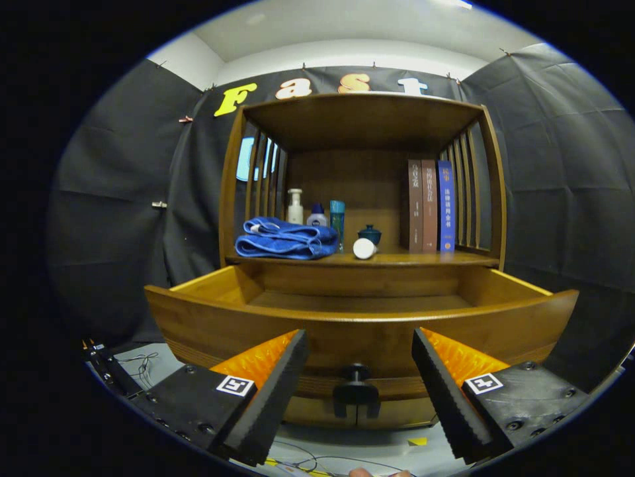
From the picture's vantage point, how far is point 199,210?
1139mm

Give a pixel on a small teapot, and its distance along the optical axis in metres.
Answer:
(370, 233), 0.560 metres

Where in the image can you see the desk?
(395, 258)

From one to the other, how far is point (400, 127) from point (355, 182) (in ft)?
0.852

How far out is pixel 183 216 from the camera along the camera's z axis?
3.714ft

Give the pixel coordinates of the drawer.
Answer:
[362, 331]

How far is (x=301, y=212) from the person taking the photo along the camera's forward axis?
1.978ft

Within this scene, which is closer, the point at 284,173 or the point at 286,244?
the point at 286,244

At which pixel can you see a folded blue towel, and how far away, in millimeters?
(286, 238), 391 millimeters

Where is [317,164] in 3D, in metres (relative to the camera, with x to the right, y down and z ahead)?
(-0.008, -0.289, 0.705)

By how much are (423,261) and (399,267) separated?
0.051m

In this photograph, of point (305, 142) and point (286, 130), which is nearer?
point (286, 130)

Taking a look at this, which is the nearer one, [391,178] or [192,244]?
[391,178]

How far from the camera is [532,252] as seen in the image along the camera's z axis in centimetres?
55.6

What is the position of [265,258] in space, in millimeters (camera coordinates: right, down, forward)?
(-95, 40, 382)

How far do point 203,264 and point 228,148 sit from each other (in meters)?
1.013

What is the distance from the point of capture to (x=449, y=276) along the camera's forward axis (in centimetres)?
41.0

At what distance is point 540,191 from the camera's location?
50.0 centimetres

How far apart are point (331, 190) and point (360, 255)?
1.283 feet

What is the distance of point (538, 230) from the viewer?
1.720 ft

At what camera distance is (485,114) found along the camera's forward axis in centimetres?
27.9
